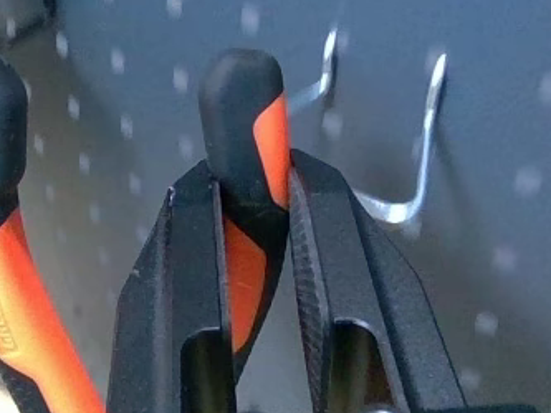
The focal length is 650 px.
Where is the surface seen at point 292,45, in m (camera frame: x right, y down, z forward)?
(0.004, -0.039, 0.154)

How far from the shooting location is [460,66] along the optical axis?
14.0 cm

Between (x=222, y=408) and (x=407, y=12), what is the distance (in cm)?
9.1

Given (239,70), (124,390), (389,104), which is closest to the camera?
(124,390)

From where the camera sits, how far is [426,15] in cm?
13.6

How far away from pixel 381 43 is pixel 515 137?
0.04 m

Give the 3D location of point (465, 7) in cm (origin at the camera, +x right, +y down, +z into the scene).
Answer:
(3.8, -4.0, 13.1)

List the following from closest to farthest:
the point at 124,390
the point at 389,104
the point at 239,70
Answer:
the point at 124,390
the point at 239,70
the point at 389,104

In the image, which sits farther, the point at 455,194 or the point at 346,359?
the point at 455,194

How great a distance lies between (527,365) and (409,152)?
0.228 ft

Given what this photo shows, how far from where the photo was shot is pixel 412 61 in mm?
143

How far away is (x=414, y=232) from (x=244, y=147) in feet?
0.25

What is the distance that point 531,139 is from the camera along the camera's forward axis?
14.2 cm

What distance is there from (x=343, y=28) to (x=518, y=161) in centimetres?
4.8

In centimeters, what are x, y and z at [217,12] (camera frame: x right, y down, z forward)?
(-1.4, -4.8, 15.8)

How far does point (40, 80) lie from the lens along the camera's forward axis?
20.7 cm

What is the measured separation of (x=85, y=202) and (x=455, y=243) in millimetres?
135

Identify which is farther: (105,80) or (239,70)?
(105,80)

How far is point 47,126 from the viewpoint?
220 millimetres

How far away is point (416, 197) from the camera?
0.17 meters

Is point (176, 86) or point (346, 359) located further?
point (176, 86)

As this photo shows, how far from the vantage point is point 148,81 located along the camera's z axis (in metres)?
0.18

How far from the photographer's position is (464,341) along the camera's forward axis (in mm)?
188
